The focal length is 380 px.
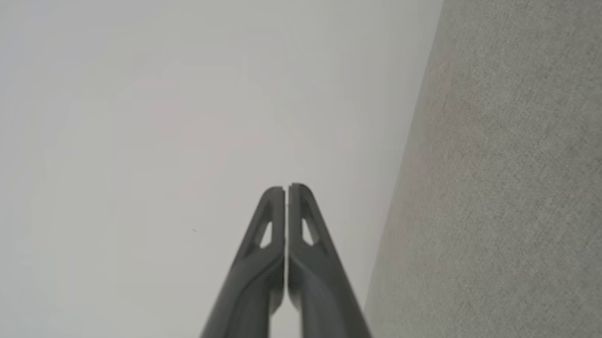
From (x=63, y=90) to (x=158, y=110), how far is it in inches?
5.22

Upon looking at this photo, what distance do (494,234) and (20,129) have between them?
604 mm

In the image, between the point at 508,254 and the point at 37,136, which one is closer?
the point at 508,254

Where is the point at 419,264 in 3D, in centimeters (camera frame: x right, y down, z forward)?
(10.9, 8.8, 37.2)

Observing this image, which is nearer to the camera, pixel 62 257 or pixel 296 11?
pixel 296 11

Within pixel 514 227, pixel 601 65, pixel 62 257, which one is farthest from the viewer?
pixel 62 257

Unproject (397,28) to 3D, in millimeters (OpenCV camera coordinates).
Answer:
(133, -193, 514)

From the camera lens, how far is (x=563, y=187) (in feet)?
0.612

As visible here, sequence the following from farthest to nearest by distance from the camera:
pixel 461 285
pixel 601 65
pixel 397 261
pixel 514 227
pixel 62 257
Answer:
pixel 62 257, pixel 397 261, pixel 461 285, pixel 514 227, pixel 601 65

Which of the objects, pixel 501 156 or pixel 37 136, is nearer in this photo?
pixel 501 156

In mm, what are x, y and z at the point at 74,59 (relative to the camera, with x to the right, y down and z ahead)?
(-307, -147, 484)

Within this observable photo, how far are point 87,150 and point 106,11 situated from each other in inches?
8.31

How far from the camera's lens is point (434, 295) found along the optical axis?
13.12 inches

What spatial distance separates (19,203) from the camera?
58.2cm

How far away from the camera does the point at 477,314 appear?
0.265 metres

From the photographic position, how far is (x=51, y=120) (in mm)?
523

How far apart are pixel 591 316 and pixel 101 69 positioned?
0.549 meters

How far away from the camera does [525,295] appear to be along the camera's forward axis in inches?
8.52

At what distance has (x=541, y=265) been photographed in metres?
0.203

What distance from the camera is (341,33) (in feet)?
1.672

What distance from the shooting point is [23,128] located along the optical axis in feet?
1.718

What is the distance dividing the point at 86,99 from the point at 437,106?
46.0 centimetres

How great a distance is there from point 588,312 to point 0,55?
0.641 m
